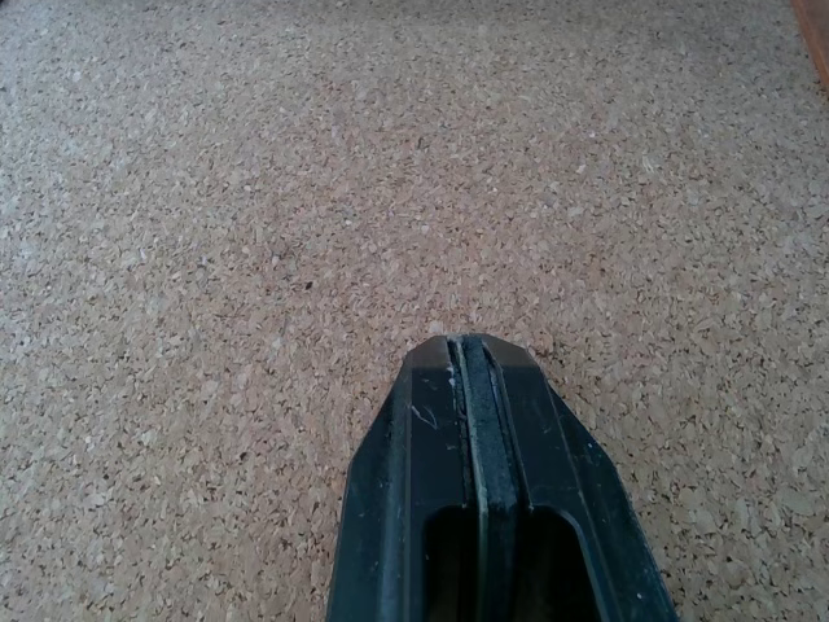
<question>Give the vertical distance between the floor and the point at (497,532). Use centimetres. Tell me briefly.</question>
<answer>Its height is 3.5 cm.</answer>
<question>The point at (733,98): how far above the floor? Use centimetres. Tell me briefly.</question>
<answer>Its height is 0.0 cm.</answer>
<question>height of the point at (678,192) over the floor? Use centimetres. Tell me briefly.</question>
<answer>It's 0.0 cm up.</answer>
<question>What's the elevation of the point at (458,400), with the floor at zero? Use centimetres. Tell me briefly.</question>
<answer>It's 2.9 cm up.</answer>
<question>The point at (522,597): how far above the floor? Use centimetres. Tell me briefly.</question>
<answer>It's 2.9 cm up.</answer>
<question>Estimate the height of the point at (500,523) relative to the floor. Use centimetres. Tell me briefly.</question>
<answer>It's 3.6 cm up.</answer>
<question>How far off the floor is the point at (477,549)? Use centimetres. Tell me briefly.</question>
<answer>It's 3.3 cm up.</answer>
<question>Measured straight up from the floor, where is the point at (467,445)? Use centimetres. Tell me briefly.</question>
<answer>Its height is 3.4 cm.</answer>
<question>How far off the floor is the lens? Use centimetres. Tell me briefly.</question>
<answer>The camera is at 9.9 cm.</answer>
